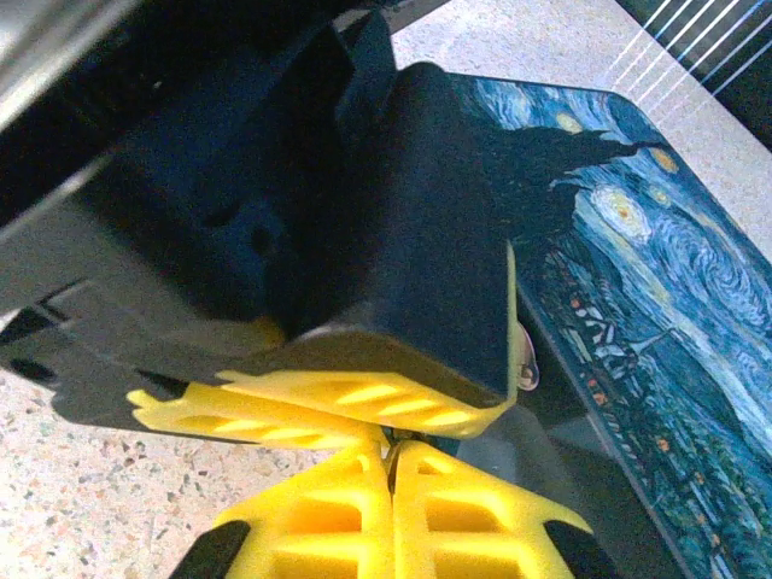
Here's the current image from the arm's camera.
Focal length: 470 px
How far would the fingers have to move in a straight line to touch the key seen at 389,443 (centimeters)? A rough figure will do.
1
